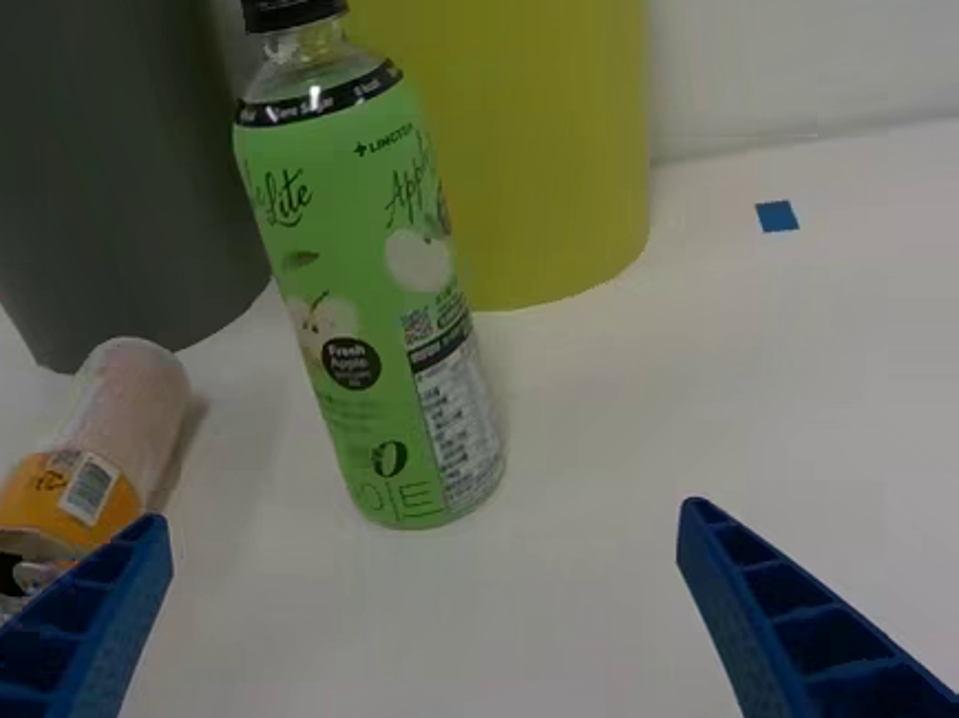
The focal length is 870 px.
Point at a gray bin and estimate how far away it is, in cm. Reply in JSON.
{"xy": [74, 135], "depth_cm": 42.4}
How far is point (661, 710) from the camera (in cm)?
24.4
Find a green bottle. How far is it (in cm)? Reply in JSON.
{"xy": [361, 277], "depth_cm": 27.3}
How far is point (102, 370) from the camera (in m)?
0.383
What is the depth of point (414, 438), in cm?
30.4
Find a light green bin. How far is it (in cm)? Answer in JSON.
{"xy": [478, 49], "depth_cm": 38.0}
